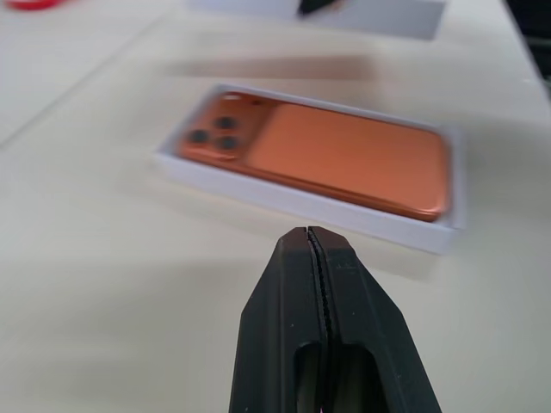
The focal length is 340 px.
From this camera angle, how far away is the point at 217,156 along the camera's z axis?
19.1cm

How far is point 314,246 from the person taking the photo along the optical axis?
0.263ft

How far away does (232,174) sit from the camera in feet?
0.612

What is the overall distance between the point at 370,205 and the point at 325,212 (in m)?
0.023

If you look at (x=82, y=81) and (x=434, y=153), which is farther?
(x=82, y=81)

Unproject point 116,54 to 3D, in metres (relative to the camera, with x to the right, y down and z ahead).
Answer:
(-0.151, -0.146, 0.318)

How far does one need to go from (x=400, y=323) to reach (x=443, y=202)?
4.95 inches

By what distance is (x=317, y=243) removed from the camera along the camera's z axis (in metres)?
0.082

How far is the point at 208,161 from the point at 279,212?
1.92 inches

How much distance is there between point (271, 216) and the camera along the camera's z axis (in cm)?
19.1

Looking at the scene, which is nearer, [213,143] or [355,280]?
[355,280]

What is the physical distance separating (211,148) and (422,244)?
4.98 inches

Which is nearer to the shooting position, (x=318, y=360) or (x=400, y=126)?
(x=318, y=360)

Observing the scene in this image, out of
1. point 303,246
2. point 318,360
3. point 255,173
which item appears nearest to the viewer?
point 318,360

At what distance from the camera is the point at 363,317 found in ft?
0.202

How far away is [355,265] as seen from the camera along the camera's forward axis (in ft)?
0.239

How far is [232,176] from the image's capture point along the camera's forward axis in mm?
186

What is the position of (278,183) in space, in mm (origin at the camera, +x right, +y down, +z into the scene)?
(2, -13, 182)

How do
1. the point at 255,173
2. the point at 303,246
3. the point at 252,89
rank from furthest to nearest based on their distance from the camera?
the point at 252,89 → the point at 255,173 → the point at 303,246

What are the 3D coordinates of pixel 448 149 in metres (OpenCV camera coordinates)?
(0.105, -0.036, 0.203)

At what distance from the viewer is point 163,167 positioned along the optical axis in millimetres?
209

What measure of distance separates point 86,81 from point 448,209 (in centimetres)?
29.7

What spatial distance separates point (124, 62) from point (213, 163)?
0.193 m
